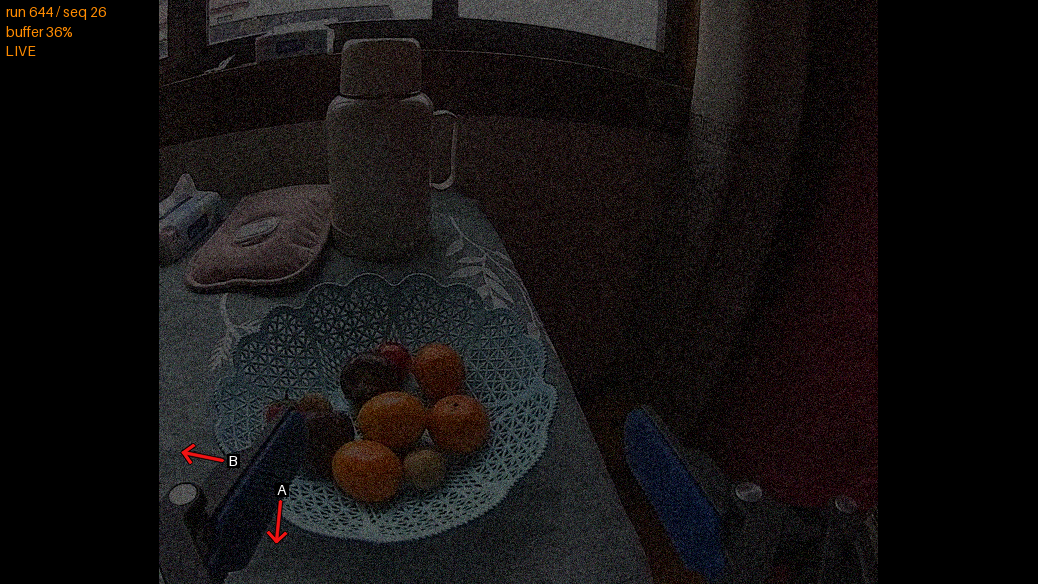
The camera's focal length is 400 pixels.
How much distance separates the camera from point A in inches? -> About 7 inches.
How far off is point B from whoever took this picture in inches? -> About 7 inches.
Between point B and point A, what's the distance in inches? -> About 4 inches.
